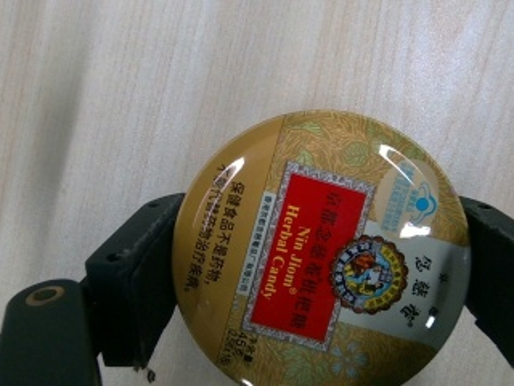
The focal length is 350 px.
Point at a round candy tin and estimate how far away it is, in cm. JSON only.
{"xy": [322, 253], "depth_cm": 6.9}
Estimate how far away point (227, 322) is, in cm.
7.0
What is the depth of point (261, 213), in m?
0.07
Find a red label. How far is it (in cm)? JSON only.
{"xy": [322, 208], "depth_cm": 6.8}
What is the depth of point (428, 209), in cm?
6.8
